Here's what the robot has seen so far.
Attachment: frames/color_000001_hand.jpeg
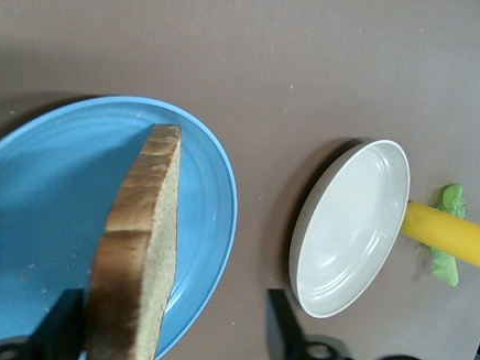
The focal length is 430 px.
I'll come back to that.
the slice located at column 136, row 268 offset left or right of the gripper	left: 0.011 m
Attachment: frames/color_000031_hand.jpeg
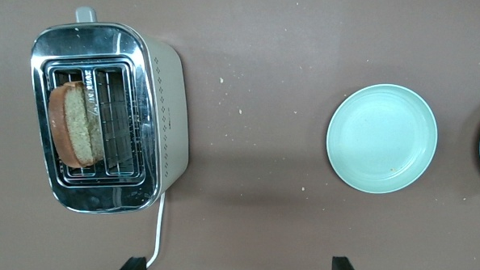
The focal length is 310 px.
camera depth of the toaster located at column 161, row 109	0.428 m
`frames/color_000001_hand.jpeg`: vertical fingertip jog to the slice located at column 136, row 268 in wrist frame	up: 0.024 m
